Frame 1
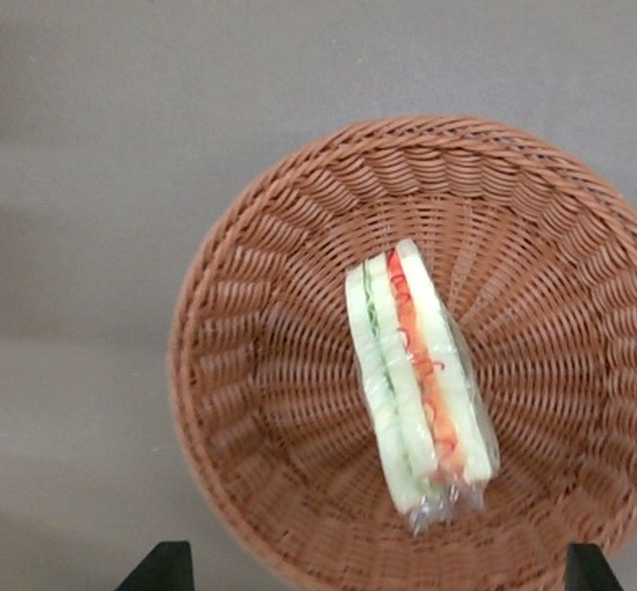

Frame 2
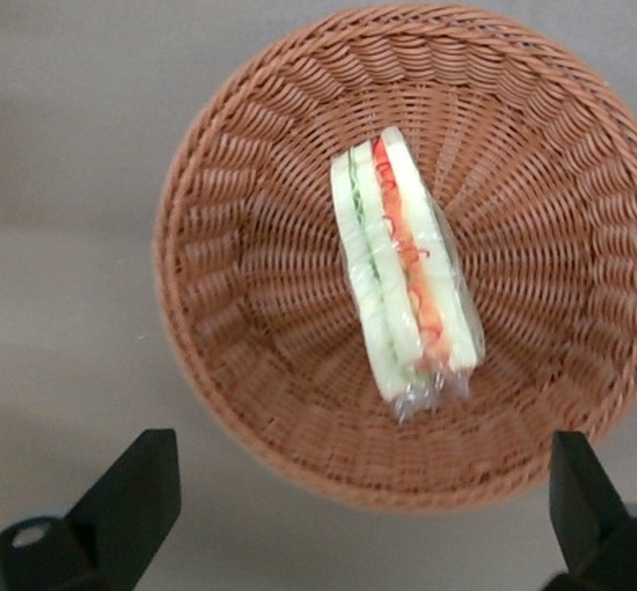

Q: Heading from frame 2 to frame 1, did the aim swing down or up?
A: up
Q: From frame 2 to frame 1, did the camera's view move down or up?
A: up
